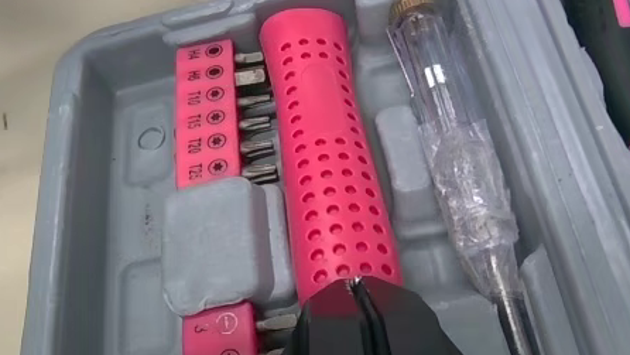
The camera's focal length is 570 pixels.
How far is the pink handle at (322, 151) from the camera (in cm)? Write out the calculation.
Physical size ~ 2.0 cm
Edge pixels: (280, 160), (366, 142)
Size in the image = sqrt((366 - 280)**2 + (160 - 142)**2) = 88 px
Distance from the camera = focal length * physical size / size in the image = 570 * 2.0 / 88 = 13.0 cm
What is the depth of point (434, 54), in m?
0.140
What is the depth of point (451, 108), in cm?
13.4
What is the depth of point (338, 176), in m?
0.124
